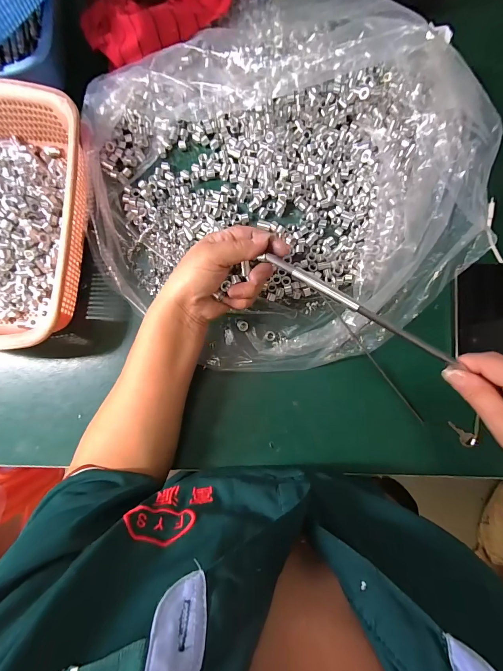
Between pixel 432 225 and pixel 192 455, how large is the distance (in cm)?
40.0

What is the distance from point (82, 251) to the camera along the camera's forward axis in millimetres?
390

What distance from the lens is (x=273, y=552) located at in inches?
7.27

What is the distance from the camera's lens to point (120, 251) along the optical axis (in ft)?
1.304

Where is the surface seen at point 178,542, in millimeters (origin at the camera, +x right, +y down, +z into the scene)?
(-46, 133, 202)

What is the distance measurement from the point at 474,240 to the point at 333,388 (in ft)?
0.777

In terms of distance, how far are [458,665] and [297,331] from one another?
0.968 ft

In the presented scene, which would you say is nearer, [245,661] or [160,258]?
[245,661]

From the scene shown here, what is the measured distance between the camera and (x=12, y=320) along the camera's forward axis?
38.4 centimetres

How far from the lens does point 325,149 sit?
0.408 metres

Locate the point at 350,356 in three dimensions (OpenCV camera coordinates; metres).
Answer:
(0.122, 0.025, 0.385)

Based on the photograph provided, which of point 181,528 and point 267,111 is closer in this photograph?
point 181,528

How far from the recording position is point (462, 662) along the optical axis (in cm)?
14.2

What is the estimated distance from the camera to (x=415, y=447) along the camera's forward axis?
38.9 centimetres

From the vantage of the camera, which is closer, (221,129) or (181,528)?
(181,528)

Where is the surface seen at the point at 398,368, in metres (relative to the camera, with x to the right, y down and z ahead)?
(0.183, 0.041, 0.387)

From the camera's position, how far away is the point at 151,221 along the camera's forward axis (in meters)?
0.399

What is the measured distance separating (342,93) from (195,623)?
537 mm

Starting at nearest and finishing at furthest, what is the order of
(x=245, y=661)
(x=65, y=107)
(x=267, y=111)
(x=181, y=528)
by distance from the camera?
1. (x=245, y=661)
2. (x=181, y=528)
3. (x=65, y=107)
4. (x=267, y=111)

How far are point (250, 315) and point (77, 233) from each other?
231mm

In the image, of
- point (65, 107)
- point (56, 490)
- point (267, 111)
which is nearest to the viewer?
point (56, 490)

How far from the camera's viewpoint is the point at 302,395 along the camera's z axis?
1.278 ft

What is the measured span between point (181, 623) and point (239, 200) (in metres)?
0.405
